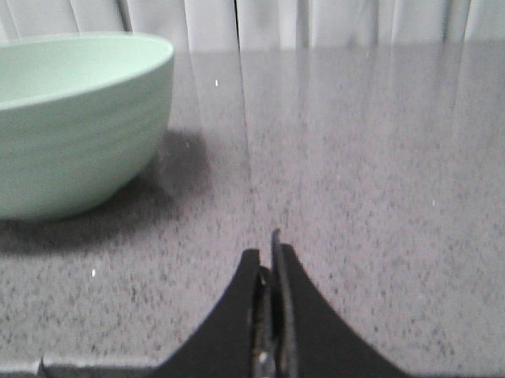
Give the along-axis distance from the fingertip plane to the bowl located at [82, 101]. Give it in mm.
118 mm
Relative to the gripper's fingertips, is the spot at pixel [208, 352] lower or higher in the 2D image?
lower
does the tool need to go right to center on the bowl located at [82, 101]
no
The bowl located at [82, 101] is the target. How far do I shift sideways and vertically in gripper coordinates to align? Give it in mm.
97 mm left, 25 mm up
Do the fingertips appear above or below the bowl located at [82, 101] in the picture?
below
